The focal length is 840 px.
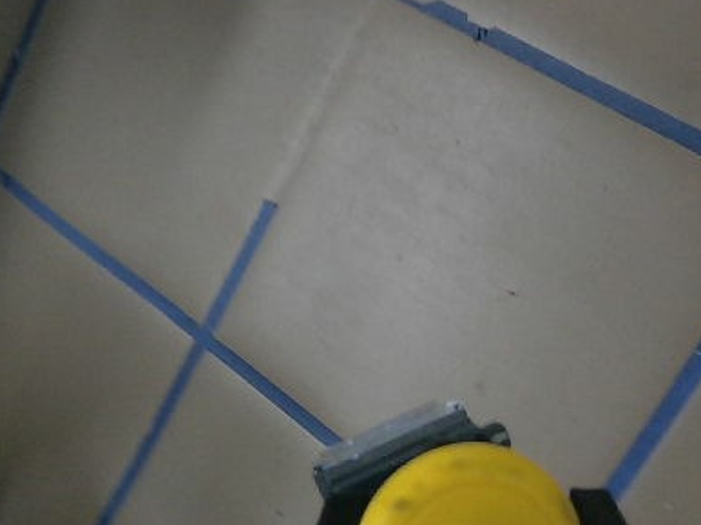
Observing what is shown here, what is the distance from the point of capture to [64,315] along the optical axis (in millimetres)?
590

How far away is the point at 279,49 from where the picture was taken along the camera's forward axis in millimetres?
498

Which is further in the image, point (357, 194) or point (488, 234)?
point (357, 194)

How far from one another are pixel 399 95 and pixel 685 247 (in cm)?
17.2

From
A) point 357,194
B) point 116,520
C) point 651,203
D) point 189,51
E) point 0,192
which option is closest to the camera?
point 651,203

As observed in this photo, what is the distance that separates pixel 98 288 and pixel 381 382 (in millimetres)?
217

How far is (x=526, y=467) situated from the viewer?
141 millimetres

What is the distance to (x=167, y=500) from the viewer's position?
0.55 m

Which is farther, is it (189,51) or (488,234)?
(189,51)

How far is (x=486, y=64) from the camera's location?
0.43m

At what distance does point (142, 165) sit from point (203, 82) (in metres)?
0.07

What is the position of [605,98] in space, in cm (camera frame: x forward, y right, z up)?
(40.5, 12.5, 8.0)

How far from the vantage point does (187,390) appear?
538mm

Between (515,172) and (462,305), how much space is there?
75 millimetres

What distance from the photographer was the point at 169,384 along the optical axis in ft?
1.79

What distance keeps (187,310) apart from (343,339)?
0.11m

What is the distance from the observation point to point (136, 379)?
0.56 metres

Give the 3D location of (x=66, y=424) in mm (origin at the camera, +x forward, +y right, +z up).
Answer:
(591, -193, -110)

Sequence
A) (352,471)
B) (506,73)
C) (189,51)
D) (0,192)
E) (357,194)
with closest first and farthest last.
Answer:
(352,471), (506,73), (357,194), (189,51), (0,192)

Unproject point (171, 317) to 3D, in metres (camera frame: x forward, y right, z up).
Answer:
(0.543, -0.113, -0.035)

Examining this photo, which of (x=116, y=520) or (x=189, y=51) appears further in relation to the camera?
(x=116, y=520)

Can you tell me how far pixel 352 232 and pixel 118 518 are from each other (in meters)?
0.26

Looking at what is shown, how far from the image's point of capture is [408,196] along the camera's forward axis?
0.46m
